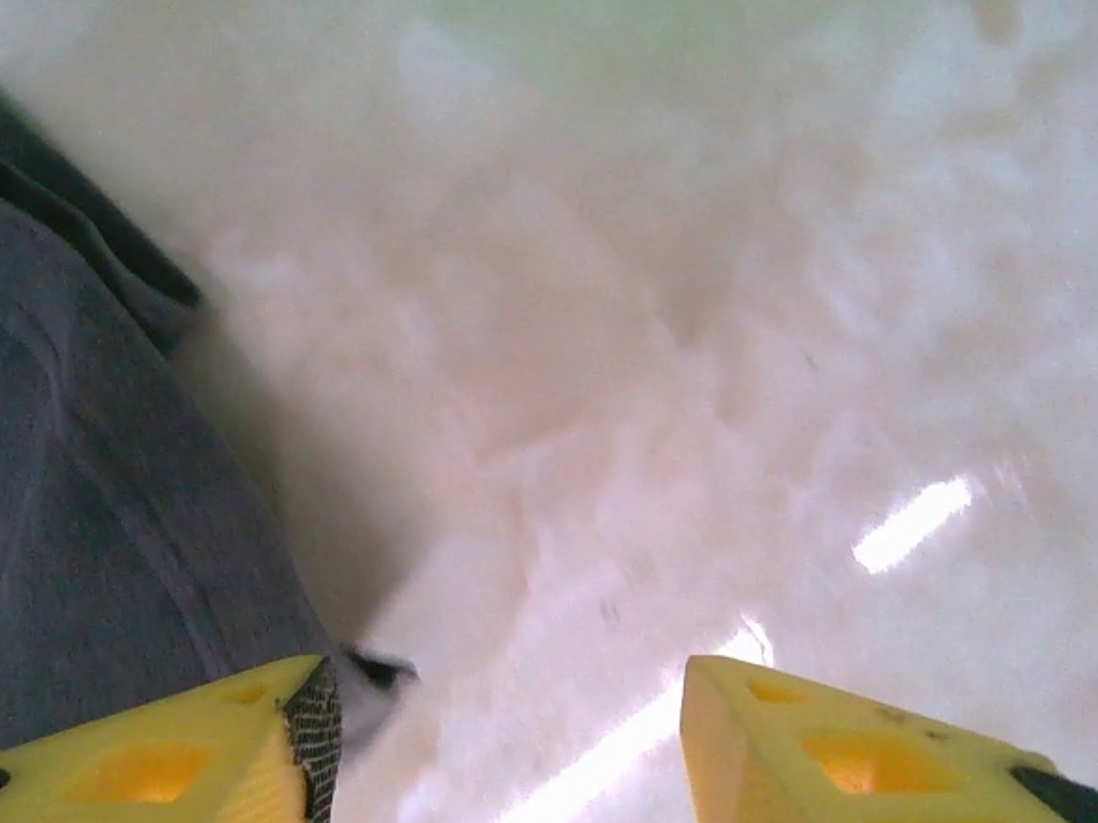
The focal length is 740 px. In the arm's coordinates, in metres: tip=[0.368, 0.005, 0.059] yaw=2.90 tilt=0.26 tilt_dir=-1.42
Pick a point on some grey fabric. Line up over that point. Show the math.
Grey fabric: pixel (99, 570)
Where the gripper would land: (533, 538)
Gap right in the picture ≈ -0.082 m
Gap up in the picture ≈ -0.005 m
Picture right, in the arm's axes = (cos(yaw), sin(yaw)) = (cos(2.90), sin(2.90)) = (-0.971, 0.239)
Picture up, in the arm's axes = (-sin(yaw), cos(yaw)) = (-0.239, -0.971)
Move = gap right × picture right + gap up × picture up = -0.082 × (-0.971, 0.239) + (-0.005) × (-0.239, -0.971) = (0.081, -0.015) m
Goal = tip + move = (0.368, 0.005) + (0.081, -0.015) = (0.449, -0.010) m
Distance to move = √(0.081² + (-0.015)²) = 0.082 m
Lined up before moving (within 0.02 m)? 0.082 ≥ 0.02, so no
